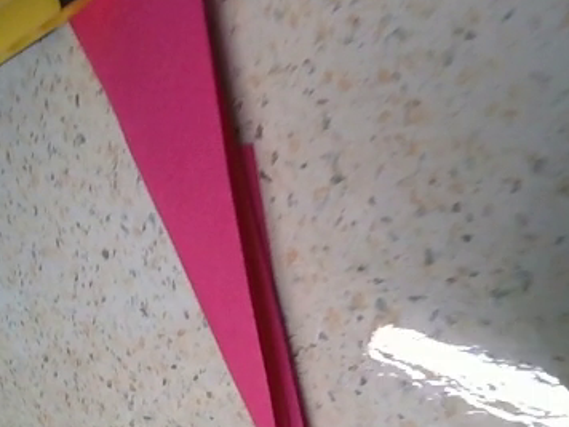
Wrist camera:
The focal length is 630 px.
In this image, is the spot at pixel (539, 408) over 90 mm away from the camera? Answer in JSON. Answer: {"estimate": true}
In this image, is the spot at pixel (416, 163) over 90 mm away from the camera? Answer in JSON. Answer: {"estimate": true}
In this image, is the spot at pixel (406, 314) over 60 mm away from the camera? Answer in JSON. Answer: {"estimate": true}
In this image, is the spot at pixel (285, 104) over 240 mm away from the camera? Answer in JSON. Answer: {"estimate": false}
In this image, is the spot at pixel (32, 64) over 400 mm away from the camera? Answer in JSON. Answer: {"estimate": false}
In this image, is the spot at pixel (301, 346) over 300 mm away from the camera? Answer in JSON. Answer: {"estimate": false}
